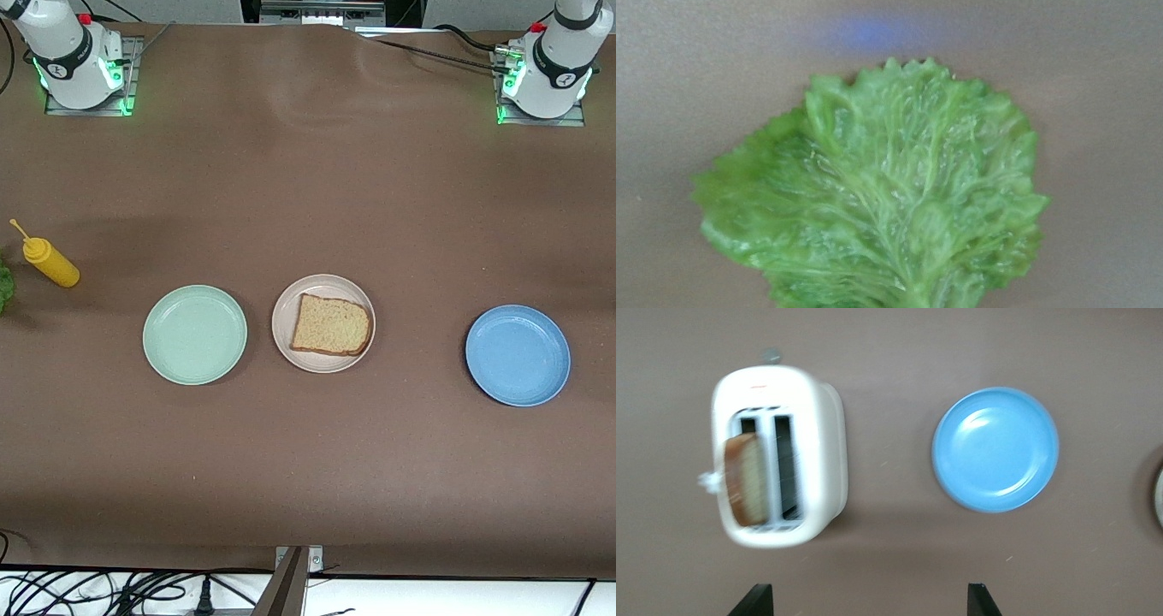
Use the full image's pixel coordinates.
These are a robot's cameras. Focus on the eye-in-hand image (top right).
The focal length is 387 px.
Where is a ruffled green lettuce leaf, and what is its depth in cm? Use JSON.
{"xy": [881, 216], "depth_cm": 13.7}
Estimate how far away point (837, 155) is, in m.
0.130
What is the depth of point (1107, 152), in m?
0.152
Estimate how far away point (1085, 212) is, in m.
0.164
